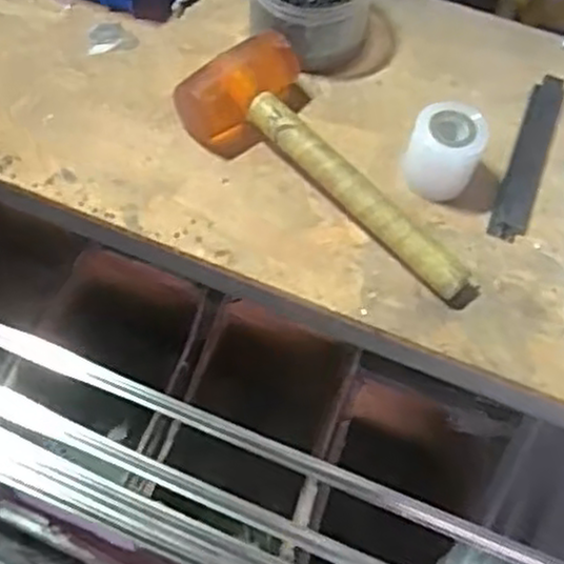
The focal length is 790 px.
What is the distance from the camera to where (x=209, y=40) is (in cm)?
75.7

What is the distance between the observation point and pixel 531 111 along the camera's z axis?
72.9 centimetres

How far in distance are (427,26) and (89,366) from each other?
1.517ft

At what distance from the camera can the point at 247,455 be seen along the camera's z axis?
59.8 cm

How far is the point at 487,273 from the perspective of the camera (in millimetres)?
654

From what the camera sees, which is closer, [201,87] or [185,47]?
[201,87]

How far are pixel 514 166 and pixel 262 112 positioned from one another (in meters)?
0.223

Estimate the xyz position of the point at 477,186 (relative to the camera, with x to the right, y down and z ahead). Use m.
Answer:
(0.164, -0.081, 0.674)

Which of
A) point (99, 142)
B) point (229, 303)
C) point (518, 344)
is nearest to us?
point (518, 344)

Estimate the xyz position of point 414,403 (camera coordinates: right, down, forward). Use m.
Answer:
(0.197, 0.182, 1.213)

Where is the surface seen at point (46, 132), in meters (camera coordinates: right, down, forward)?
(-0.213, -0.136, 0.701)

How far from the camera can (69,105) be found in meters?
0.715

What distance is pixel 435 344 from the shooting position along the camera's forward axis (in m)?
0.619

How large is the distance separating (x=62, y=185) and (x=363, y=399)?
27.17 inches

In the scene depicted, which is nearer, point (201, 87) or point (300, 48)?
point (201, 87)

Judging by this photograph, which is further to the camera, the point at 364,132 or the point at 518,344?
the point at 364,132

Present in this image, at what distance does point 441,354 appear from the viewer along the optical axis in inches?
24.29

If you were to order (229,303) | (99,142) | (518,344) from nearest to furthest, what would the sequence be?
(518,344), (99,142), (229,303)

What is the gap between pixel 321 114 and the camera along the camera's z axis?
2.365ft

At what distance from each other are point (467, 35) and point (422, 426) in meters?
0.630

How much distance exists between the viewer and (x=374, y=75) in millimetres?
744

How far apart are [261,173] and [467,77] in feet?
0.740

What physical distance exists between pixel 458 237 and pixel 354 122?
0.146 m
